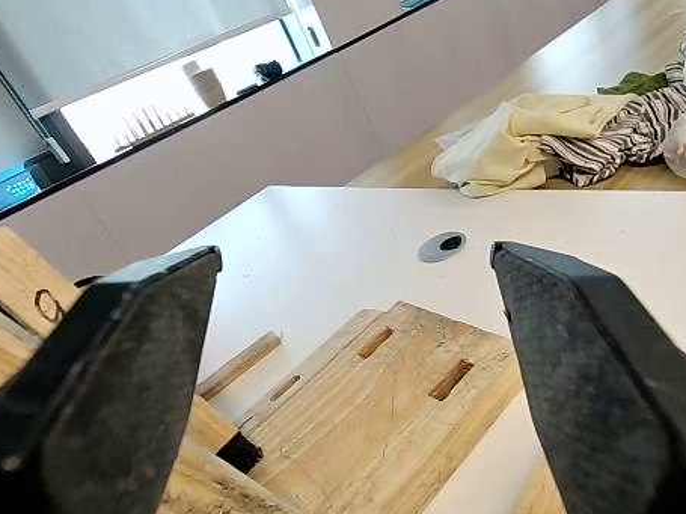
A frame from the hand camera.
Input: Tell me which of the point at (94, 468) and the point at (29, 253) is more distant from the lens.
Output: The point at (29, 253).
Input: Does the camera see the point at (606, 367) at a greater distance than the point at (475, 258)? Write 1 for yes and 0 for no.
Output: 0
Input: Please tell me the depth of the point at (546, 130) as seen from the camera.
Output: 545 mm.
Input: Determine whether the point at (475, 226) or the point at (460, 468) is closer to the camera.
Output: The point at (460, 468).
